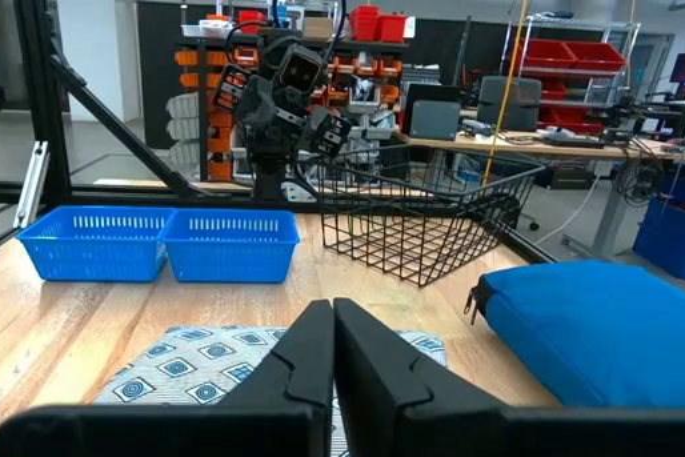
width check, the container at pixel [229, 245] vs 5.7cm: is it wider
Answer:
yep
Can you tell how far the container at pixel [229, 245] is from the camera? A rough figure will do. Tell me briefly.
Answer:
Measured from the camera, the container at pixel [229, 245] is 47cm away.
